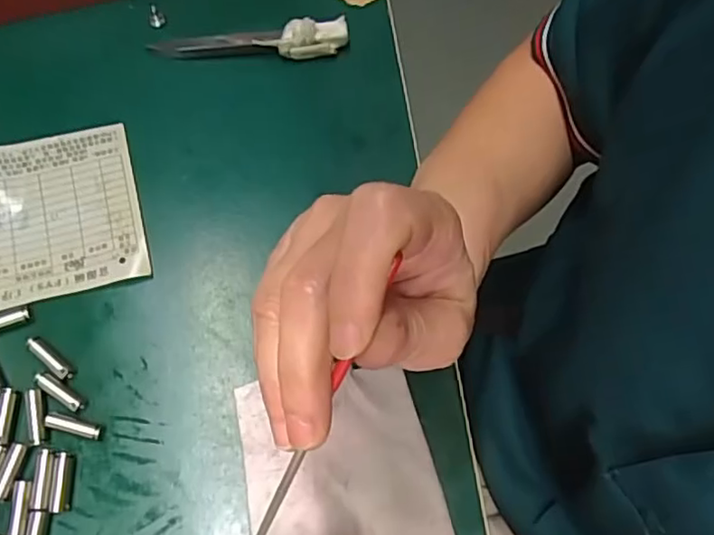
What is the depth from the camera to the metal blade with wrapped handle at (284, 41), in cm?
33.3
